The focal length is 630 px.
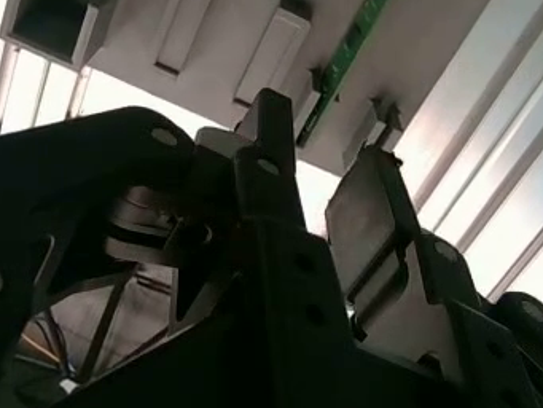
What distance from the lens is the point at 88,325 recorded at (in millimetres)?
1544

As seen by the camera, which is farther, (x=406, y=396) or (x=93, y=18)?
(x=93, y=18)

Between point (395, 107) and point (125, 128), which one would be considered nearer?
point (125, 128)

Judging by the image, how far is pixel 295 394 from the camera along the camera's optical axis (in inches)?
2.79

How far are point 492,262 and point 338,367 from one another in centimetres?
33.7

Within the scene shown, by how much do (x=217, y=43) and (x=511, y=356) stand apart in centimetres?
24.8

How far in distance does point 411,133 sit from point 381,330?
0.778 feet

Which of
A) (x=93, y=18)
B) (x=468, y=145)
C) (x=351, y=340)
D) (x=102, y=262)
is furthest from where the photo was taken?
(x=468, y=145)

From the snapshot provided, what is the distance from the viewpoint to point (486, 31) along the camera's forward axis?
31.0cm

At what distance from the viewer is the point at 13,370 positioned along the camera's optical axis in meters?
0.07

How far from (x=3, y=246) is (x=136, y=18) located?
9.95 inches

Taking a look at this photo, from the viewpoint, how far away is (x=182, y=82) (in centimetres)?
32.5

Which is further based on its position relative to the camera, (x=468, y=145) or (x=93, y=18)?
(x=468, y=145)

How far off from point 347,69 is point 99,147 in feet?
0.68

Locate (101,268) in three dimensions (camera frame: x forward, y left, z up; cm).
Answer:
(10.6, 2.9, -1.1)

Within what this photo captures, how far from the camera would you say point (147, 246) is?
11.2cm

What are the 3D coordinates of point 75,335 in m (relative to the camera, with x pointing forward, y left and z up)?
(1.566, 0.482, -0.323)

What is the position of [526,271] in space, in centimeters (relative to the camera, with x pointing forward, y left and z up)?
(39.1, -15.9, -4.2)

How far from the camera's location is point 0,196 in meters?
0.08

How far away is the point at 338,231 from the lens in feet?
0.50

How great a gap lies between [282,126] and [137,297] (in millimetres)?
1412

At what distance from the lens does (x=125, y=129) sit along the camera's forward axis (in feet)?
0.36

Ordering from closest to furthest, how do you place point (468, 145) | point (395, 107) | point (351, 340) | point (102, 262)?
point (351, 340)
point (102, 262)
point (395, 107)
point (468, 145)
